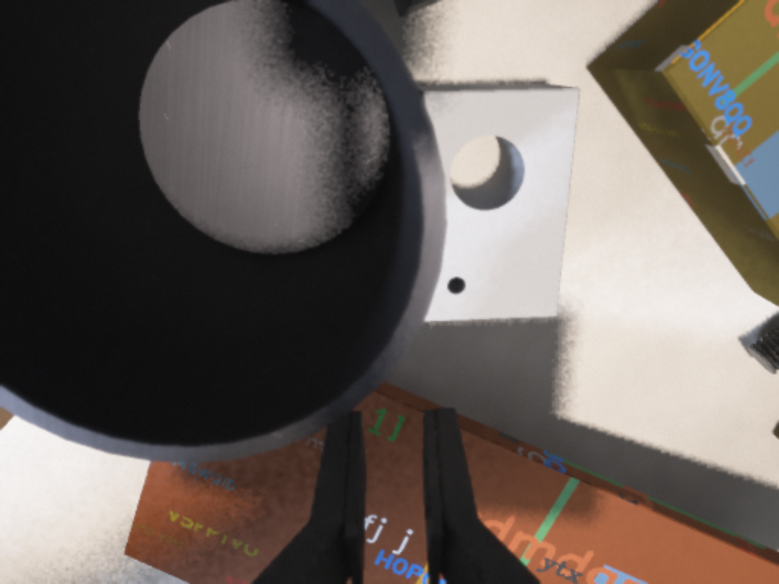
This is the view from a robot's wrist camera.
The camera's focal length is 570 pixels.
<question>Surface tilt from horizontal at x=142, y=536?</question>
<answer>13°</answer>
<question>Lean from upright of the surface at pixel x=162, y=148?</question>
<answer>90°</answer>
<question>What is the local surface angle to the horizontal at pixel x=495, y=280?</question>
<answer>0°</answer>
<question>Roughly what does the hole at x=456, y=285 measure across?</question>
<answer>0.5 centimetres</answer>
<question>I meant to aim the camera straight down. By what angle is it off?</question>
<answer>23°</answer>
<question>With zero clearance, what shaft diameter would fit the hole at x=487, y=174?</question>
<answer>1.9 centimetres</answer>
